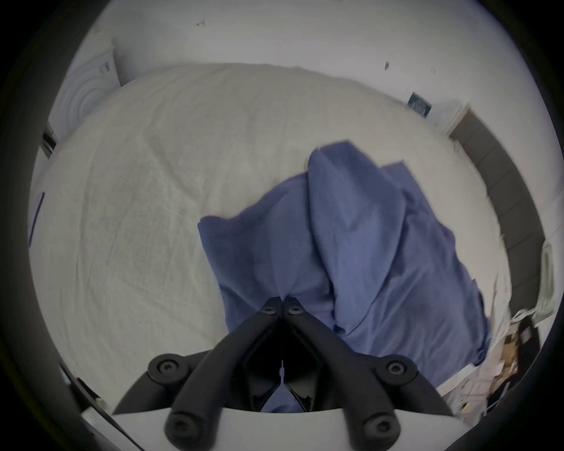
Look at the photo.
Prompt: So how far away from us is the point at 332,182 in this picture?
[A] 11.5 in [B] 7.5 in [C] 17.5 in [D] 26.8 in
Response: [B]

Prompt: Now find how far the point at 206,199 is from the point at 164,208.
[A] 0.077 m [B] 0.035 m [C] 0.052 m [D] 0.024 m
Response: [C]

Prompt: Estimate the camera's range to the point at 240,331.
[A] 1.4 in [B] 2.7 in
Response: [B]

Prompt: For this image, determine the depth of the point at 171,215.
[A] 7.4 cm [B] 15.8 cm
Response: [B]

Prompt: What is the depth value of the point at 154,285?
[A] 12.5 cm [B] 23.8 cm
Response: [A]

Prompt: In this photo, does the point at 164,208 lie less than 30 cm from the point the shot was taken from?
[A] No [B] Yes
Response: [B]

